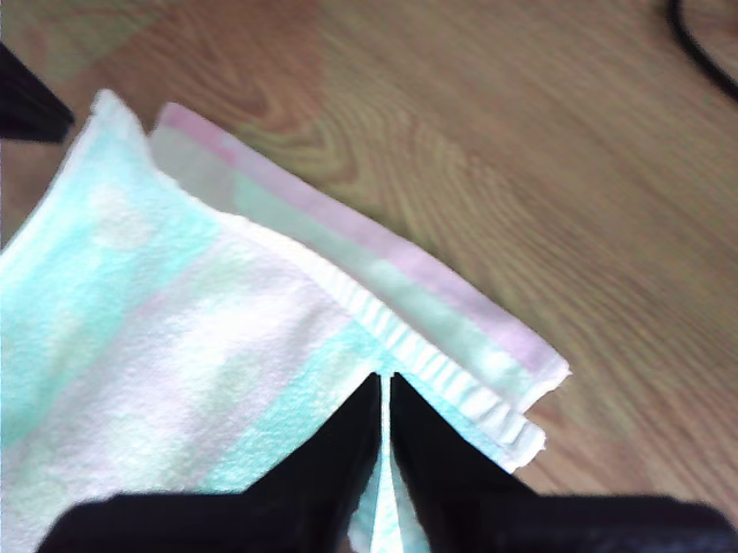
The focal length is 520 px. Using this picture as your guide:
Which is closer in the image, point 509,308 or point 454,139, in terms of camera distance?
point 509,308

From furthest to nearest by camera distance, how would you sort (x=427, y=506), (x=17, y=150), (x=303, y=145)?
(x=17, y=150) > (x=303, y=145) > (x=427, y=506)

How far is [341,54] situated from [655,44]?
0.455 feet

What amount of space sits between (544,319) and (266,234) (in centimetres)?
12.0

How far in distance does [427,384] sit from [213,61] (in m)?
0.205

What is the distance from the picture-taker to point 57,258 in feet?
0.817

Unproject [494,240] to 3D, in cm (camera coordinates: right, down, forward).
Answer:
(4.6, -1.6, 20.7)

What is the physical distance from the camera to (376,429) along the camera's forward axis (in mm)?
104

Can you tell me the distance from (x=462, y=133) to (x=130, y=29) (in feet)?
0.688

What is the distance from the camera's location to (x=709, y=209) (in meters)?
0.190

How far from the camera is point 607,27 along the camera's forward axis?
0.225 metres

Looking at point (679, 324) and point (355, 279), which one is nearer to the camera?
point (679, 324)

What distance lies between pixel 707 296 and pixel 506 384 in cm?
7.5

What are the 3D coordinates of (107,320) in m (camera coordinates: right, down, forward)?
(-0.118, 0.018, 0.231)

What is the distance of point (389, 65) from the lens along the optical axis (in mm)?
247

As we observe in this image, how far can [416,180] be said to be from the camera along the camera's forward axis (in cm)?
22.4

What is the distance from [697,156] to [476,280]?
0.309 ft

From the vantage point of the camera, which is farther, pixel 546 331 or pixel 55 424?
pixel 55 424

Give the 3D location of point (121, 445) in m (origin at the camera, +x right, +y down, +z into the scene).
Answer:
(-0.105, 0.068, 0.215)

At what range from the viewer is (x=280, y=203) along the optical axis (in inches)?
9.30

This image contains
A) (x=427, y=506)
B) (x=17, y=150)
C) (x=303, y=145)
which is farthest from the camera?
(x=17, y=150)

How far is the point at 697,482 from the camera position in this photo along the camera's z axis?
0.164 metres

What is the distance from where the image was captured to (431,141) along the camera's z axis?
22.8 centimetres
